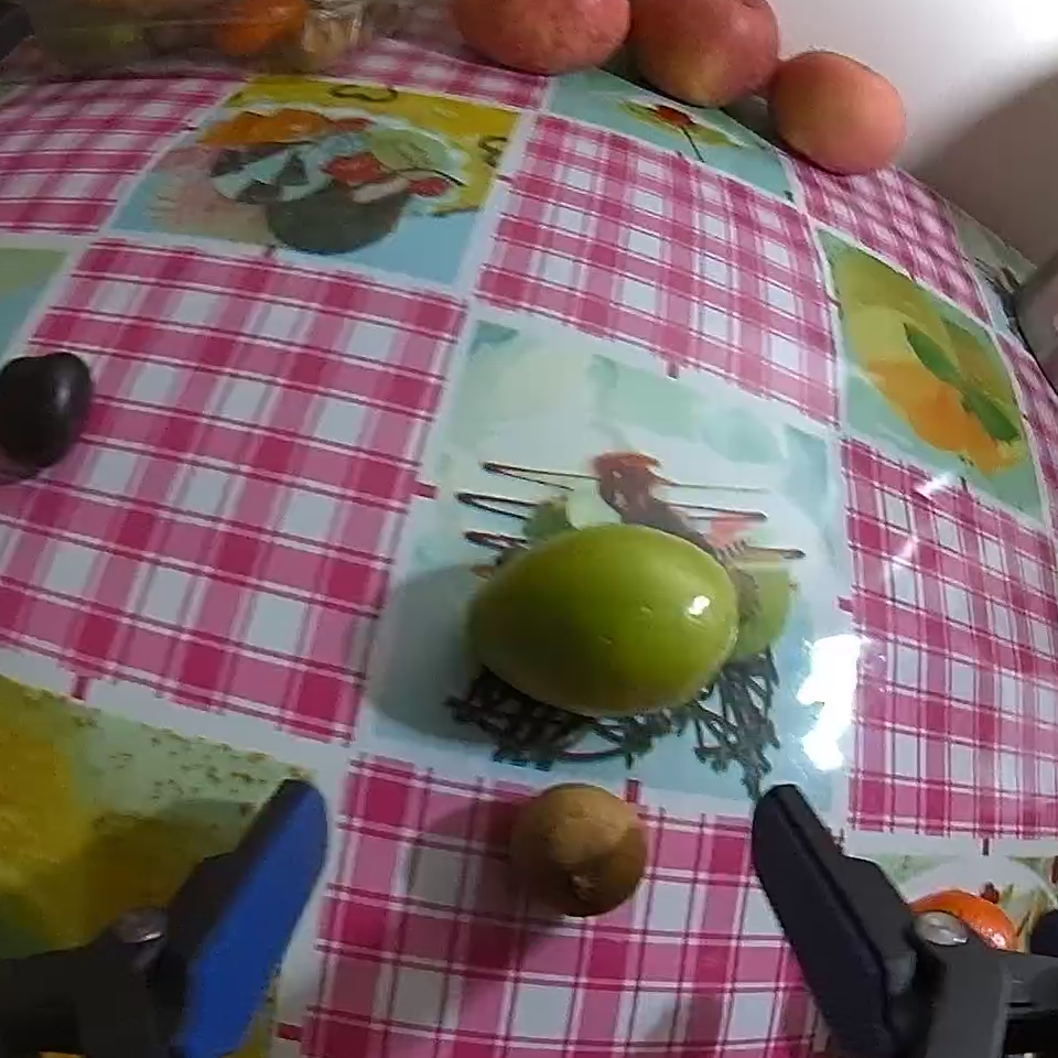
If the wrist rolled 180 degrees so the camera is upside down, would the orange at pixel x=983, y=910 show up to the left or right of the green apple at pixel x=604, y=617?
left
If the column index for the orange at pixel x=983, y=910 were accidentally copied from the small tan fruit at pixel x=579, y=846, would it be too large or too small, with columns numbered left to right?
too small
